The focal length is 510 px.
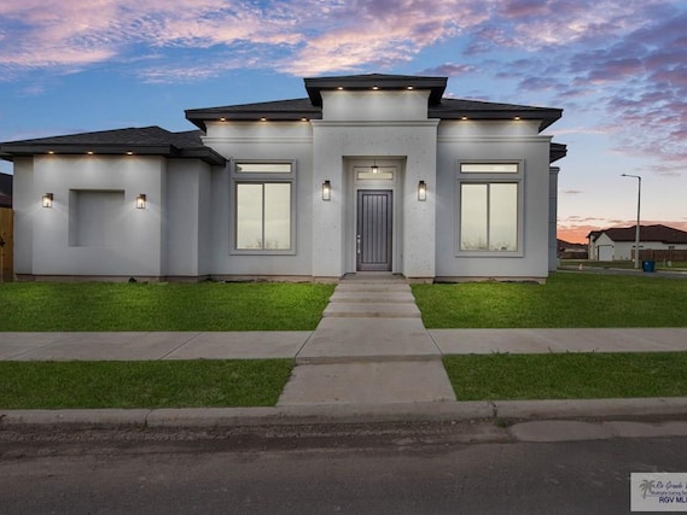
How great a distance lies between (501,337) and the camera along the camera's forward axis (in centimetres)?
843

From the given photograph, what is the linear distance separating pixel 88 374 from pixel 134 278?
9.20m

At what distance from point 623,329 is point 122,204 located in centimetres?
1339

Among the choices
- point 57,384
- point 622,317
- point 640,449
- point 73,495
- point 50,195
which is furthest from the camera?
point 50,195

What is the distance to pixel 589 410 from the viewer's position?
5.28 metres

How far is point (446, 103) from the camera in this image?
17.6m

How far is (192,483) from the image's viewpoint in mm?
3892

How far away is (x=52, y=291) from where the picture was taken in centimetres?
1328

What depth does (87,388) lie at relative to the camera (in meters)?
5.71

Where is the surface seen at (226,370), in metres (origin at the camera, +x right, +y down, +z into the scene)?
(-1.47, 1.43, 6.43)

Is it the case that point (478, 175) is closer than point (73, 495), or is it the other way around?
point (73, 495)

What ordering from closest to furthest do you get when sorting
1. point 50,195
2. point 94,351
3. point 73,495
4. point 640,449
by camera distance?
point 73,495, point 640,449, point 94,351, point 50,195

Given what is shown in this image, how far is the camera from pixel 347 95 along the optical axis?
14.8m

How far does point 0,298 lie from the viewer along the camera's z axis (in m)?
12.2

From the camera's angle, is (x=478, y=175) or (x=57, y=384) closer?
(x=57, y=384)

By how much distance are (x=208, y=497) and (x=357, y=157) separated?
12376 millimetres

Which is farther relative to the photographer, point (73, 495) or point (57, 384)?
point (57, 384)

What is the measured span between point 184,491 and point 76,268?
1316cm

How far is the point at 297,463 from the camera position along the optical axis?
4.24 meters

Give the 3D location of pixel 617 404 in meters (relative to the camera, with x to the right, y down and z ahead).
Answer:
(2.82, 1.51, 5.33)

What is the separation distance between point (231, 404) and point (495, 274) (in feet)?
38.8

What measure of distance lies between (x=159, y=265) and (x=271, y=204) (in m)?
3.75

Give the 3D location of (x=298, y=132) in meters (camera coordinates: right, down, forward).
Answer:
(-1.36, -3.83, 15.62)
